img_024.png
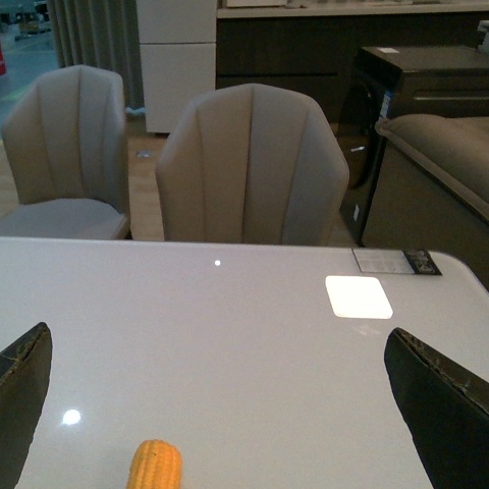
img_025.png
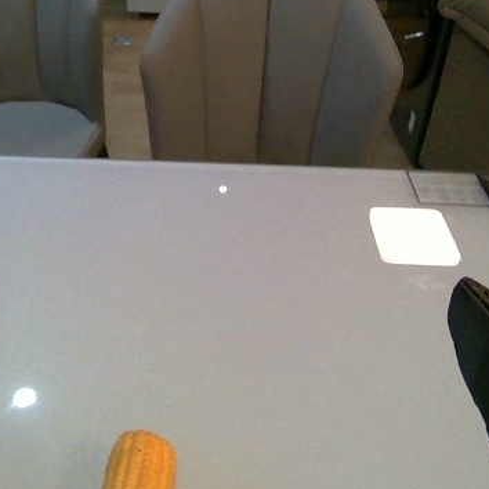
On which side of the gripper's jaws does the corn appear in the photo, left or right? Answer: left
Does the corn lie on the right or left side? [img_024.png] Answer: left
